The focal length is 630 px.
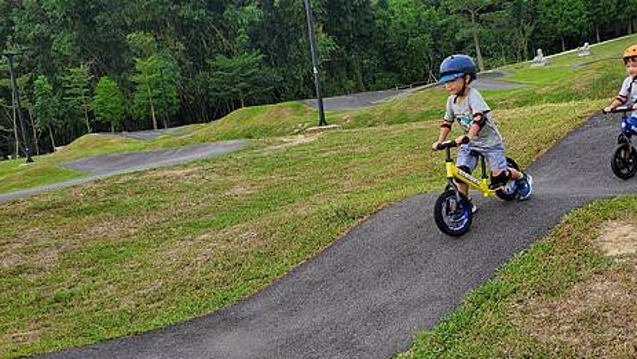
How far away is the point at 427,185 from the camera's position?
33.3 ft

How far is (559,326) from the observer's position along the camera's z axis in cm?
426

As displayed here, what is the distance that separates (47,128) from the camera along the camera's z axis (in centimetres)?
4959

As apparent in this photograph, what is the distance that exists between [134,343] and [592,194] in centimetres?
504

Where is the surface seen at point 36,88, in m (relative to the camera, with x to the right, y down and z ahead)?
(-19.34, -6.24, 44.24)

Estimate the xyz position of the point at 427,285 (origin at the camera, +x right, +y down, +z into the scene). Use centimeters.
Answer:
(99, 96, 570)

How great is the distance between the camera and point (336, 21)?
50.5m

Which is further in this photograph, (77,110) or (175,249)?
(77,110)

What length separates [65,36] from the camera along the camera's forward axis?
1707 inches

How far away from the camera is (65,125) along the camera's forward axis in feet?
161

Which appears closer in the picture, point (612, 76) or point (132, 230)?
point (132, 230)

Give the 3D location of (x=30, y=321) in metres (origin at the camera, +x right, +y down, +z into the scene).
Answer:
(-3.58, 1.77, 8.05)

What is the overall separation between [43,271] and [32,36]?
130 ft

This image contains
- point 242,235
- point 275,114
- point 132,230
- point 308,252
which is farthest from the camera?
point 275,114

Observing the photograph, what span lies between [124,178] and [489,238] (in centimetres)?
1245

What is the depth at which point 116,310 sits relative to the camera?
785 centimetres

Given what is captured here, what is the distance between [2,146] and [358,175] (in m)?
48.8

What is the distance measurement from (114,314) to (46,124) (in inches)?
1660

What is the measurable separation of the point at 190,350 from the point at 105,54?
4365 centimetres

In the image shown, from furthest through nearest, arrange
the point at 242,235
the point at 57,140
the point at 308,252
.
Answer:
1. the point at 57,140
2. the point at 242,235
3. the point at 308,252

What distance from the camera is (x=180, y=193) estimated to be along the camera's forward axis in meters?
14.4

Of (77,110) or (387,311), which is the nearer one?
(387,311)

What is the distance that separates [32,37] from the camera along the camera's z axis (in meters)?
45.0
